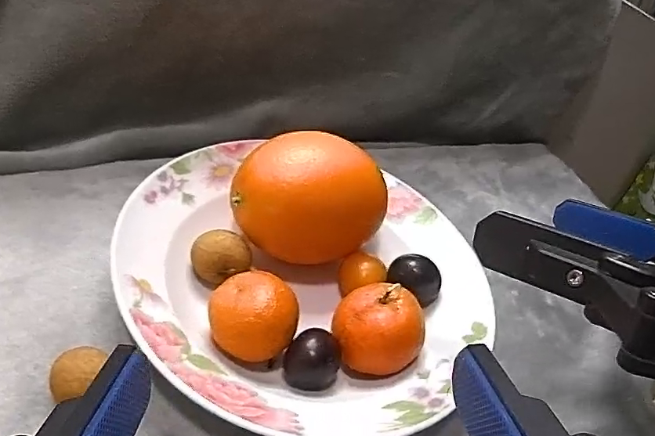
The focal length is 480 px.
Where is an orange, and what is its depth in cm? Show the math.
Position in the image: (309, 192)
Endpoints: (231, 197), (387, 197)
Apparent size = 387 − 231 = 156 px
Real size ≈ 7.4 cm
Distance = focal length × real size ÷ apparent size = 480 × 7.4 ÷ 156 = 22.8 cm
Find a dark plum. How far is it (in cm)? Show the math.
Position in the image: (313, 358)
Endpoints: (284, 360), (340, 360)
Apparent size = 340 − 284 = 56 px
Real size ≈ 2.3 cm
Distance = focal length × real size ÷ apparent size = 480 × 2.3 ÷ 56 = 19.7 cm
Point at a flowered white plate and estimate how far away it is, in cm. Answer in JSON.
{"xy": [182, 199], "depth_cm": 23.7}
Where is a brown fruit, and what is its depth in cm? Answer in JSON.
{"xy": [74, 368], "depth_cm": 15.5}
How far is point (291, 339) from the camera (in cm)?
19.1
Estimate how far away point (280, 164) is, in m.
0.212
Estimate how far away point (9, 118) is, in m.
0.242
